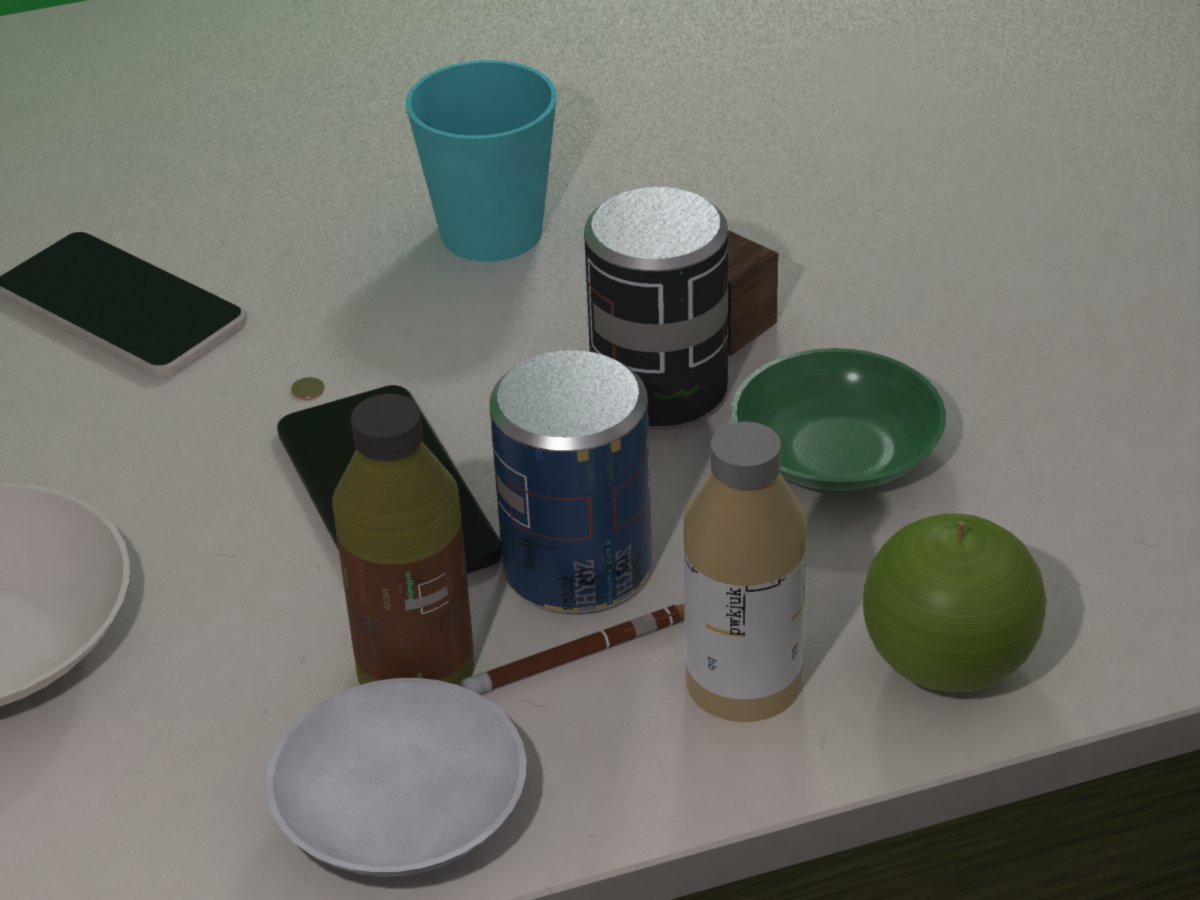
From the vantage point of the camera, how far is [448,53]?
153.2cm

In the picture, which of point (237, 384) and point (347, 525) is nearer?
point (347, 525)

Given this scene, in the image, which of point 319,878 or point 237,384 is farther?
point 237,384

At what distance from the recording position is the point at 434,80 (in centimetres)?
133.0

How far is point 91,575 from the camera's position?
112.0cm

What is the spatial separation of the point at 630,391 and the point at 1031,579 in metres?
0.202

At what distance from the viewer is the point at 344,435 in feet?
3.961

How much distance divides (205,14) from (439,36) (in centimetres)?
17.0

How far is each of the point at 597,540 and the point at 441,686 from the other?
10.4cm

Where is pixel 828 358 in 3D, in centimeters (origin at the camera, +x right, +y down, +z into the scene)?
(12.2, -4.9, 122.0)

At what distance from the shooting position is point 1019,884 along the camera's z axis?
205.2 cm

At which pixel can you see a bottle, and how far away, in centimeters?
(744, 580), 99.2 centimeters

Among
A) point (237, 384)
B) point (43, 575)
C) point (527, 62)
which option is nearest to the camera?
point (43, 575)

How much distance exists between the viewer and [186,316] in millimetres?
1295

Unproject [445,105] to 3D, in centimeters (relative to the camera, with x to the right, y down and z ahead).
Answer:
(-9.1, -20.3, 134.2)

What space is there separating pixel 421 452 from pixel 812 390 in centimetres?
29.6

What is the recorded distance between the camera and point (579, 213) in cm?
137.8

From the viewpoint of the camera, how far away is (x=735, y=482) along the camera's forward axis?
97.4 centimetres
